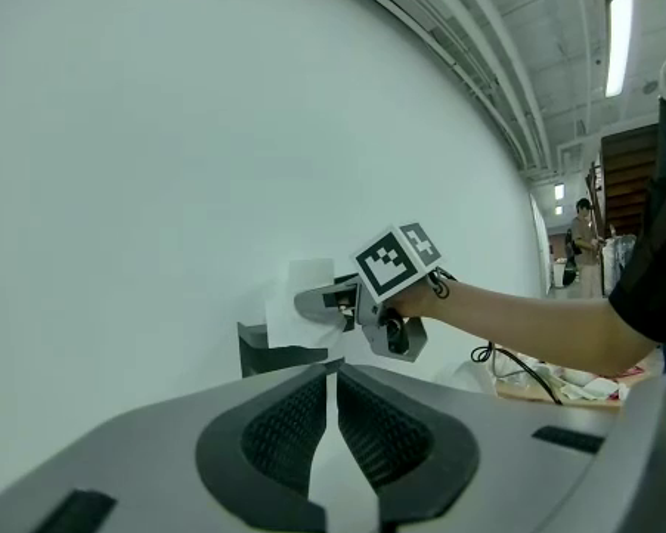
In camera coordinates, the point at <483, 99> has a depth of 1.37 m.
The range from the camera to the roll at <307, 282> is 0.35 m.
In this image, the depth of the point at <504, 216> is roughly 1.51 m.
